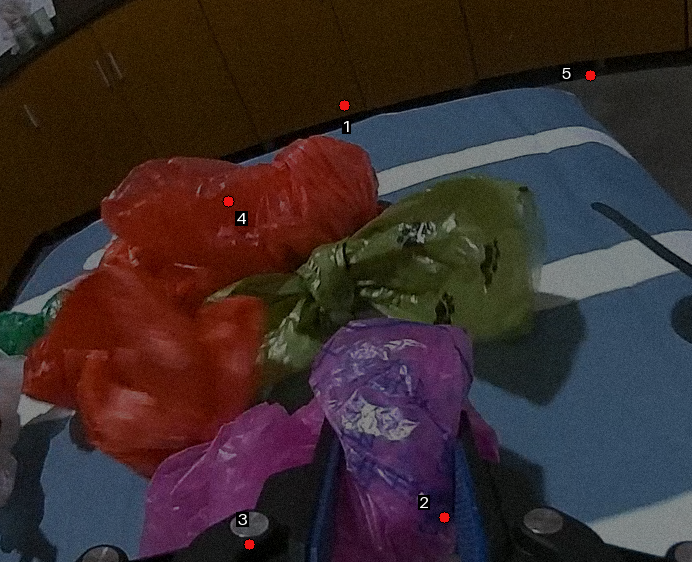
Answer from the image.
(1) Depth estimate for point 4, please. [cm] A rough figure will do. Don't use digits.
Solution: Twenty-four centimetres
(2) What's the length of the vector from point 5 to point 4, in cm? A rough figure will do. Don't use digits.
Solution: One hundred sixty-four centimetres
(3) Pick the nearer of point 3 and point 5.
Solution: Point 3
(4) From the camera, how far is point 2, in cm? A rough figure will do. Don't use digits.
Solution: Ten centimetres
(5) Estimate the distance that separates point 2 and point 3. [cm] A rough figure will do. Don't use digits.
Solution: Five centimetres
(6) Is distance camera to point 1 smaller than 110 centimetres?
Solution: Nope
